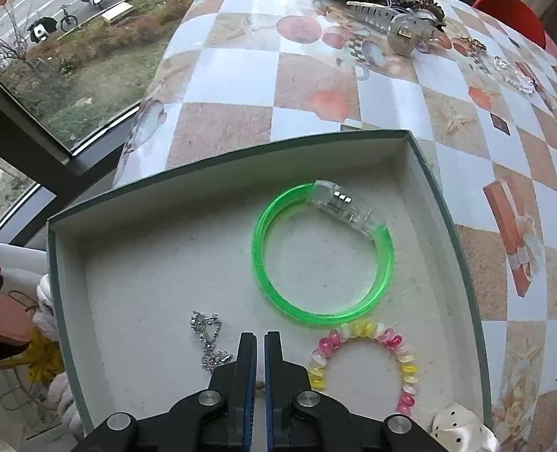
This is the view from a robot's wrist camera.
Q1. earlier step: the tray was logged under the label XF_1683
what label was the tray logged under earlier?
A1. the tray was logged under the label XF_1683.

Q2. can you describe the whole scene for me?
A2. a pale tray with a dark green rim sits on a checkered cloth with shell and starfish patterns. inside it are a bright green ring with a clear section, a silver chain-like piece, a pink, yellow and white beaded band and a white item with dark spots. dark gripper fingers reach in from the bottom, and a few more small items lie on the cloth at the top.

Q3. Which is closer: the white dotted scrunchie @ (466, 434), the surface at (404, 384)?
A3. Going with the white dotted scrunchie @ (466, 434).

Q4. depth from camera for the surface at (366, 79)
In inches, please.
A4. It's about 8.2 inches away.

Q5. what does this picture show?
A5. a gripper over a tray holding a few small accessories, including a bright green ring and a colorful beaded band, on a patterned tablecloth.

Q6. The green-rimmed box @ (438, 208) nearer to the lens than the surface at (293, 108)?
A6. yes

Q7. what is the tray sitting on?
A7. a checkered, shell-patterned cloth

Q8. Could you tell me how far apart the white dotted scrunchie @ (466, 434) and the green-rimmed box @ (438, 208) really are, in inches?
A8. I get 4.8 inches.

